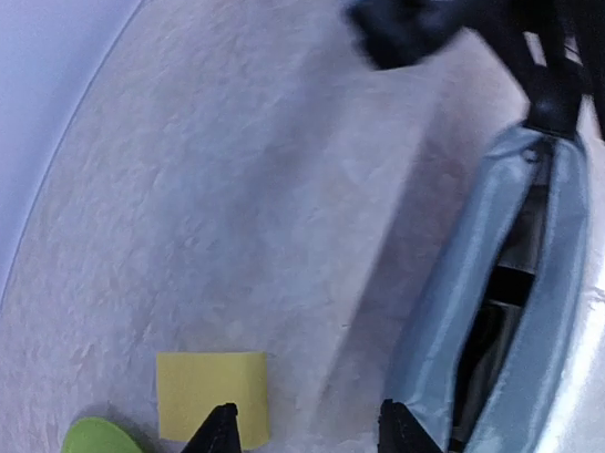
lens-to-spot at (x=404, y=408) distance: 85 millimeters
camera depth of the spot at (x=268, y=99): 347 millimeters
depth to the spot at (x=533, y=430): 144 millimeters
